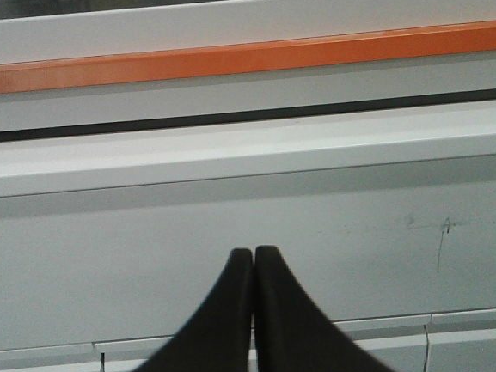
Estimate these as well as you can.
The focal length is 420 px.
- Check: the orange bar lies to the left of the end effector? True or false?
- False.
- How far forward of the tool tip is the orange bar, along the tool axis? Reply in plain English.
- The orange bar is 26.9 cm ahead.
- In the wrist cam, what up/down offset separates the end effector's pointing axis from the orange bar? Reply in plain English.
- That's 3.0 cm up, gripper frame.
